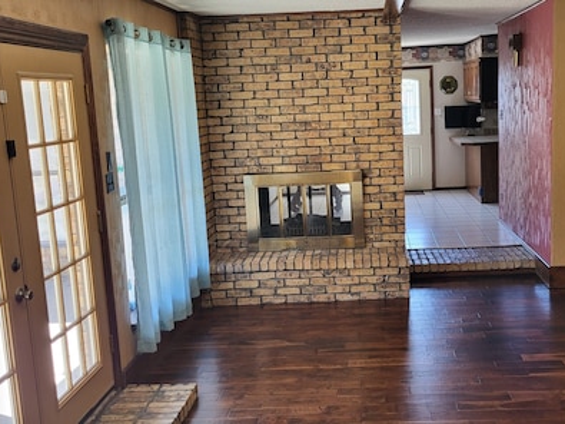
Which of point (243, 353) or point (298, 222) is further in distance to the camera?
point (298, 222)

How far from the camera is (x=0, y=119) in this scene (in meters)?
2.71

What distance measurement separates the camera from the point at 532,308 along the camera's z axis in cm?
492

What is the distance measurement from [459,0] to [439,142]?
15.8 ft

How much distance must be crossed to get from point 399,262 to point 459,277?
77 cm

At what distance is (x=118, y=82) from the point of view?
3.66 metres

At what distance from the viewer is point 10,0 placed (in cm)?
284

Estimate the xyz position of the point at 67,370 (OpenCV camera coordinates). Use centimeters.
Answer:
(-100, 74, 326)

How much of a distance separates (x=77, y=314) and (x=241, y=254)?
2.44m

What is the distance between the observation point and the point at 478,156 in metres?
8.77

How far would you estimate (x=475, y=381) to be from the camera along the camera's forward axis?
375cm

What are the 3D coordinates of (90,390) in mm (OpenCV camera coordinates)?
(-954, 891, 3472)

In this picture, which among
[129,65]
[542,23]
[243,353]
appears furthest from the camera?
[542,23]

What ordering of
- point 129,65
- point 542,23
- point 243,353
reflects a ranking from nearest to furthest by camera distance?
1. point 129,65
2. point 243,353
3. point 542,23

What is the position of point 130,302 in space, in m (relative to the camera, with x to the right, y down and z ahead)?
(-0.88, 0.53, 4.05)

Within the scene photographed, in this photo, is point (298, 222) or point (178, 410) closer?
point (178, 410)

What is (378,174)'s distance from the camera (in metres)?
5.59

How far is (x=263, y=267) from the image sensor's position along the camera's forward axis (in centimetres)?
542

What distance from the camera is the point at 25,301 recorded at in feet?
9.40

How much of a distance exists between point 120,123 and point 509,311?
3041 mm

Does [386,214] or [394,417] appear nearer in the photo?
[394,417]

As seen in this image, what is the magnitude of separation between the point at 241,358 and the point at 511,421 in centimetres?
176

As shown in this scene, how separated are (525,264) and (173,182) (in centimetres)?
319
